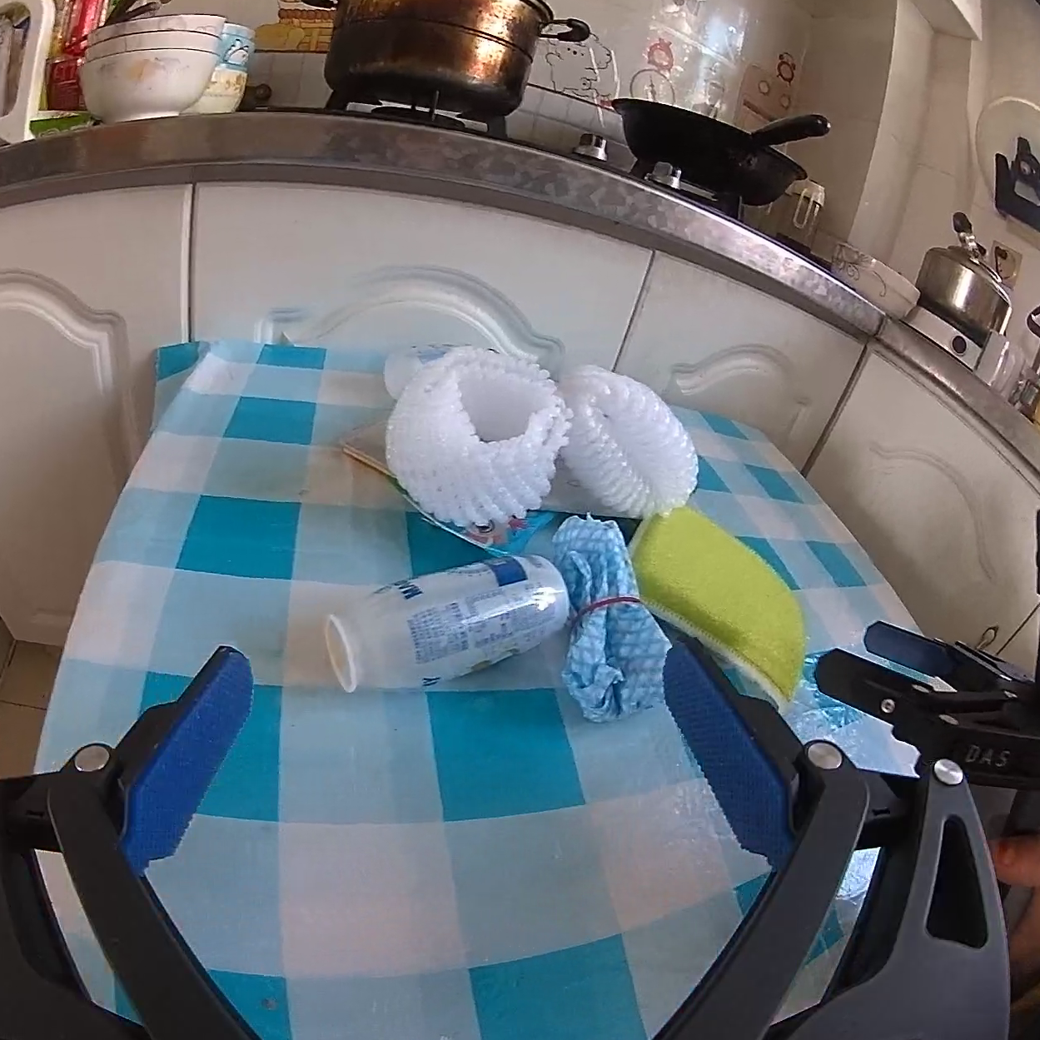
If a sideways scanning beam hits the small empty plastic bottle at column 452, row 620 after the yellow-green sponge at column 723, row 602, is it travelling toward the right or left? left
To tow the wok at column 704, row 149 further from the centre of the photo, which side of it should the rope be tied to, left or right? right
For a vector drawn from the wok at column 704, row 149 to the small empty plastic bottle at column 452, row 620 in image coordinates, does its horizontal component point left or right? left
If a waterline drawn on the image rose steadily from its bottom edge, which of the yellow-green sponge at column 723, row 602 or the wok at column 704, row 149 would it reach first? the yellow-green sponge
